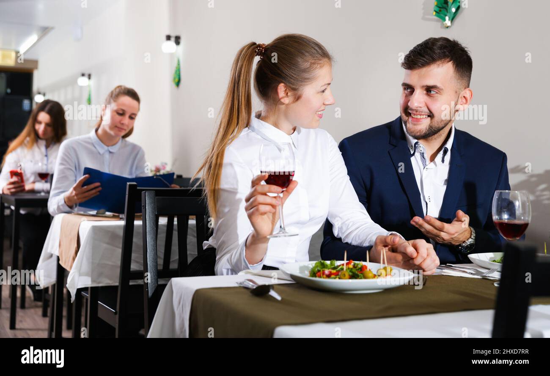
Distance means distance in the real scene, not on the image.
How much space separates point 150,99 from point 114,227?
371 centimetres

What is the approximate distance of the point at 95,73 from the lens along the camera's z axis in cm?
767

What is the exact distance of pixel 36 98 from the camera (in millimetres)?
11062

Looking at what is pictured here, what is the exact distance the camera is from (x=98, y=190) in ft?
9.14

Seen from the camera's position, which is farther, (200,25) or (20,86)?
(20,86)

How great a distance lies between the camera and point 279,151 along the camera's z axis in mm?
1198

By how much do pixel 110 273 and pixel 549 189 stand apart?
6.45ft

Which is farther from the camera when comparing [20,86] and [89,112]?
[20,86]

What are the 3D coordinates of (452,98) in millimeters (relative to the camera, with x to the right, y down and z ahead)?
(688, -347, 2090)

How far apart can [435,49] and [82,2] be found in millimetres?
6176

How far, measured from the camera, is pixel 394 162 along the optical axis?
2.04 metres

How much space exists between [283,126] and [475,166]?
2.53ft

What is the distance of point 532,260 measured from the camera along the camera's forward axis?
0.60 m

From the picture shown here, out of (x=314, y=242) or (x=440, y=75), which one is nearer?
(x=440, y=75)

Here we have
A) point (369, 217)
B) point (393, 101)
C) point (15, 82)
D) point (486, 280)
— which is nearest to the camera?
point (486, 280)

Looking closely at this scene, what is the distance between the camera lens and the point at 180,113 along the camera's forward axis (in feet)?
18.0

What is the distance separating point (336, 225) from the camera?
71.2 inches

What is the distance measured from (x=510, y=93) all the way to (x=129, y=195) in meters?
1.61

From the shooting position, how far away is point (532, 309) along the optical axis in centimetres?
100

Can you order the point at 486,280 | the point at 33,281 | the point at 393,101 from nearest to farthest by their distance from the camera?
the point at 486,280 → the point at 393,101 → the point at 33,281

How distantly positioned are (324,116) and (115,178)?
1.40m

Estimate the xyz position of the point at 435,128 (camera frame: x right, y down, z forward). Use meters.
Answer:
(0.61, -0.23, 2.06)

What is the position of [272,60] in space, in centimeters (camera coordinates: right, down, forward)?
(-1, -42, 177)
